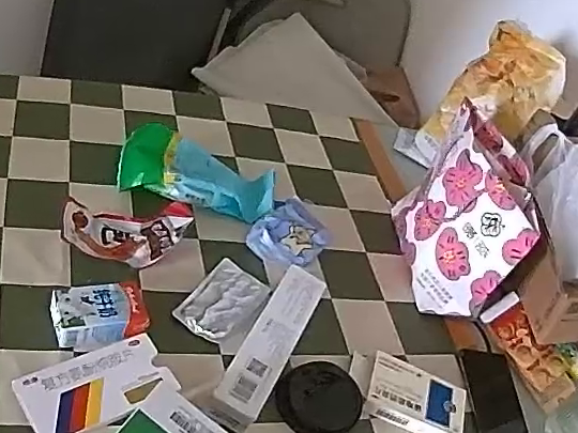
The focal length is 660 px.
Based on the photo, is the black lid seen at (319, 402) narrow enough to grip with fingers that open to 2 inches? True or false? False.
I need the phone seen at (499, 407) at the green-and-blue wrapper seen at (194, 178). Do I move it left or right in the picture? Left.
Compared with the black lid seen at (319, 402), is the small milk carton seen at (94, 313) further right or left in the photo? Left.
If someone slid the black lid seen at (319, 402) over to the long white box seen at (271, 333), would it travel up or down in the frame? Up.
